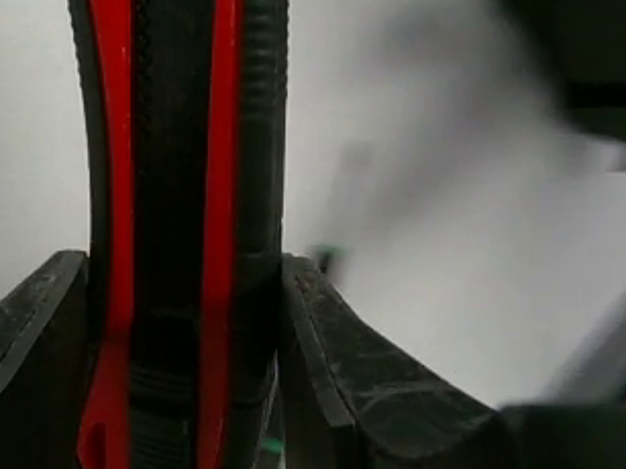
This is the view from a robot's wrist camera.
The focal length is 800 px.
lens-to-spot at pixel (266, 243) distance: 12.6 cm
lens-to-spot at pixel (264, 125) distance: 11.7 cm
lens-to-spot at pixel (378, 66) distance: 36.2 cm
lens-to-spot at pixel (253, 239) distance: 12.5 cm
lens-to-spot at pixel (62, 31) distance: 24.6 cm
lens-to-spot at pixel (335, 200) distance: 35.2 cm
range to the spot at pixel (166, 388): 14.0 cm
